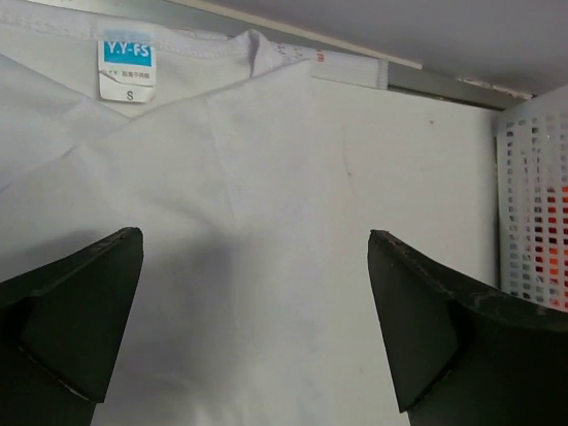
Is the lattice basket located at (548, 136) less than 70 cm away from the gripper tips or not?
Yes.

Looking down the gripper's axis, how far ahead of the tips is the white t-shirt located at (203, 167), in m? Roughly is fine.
0.06

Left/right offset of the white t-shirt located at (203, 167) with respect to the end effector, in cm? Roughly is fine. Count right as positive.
-3

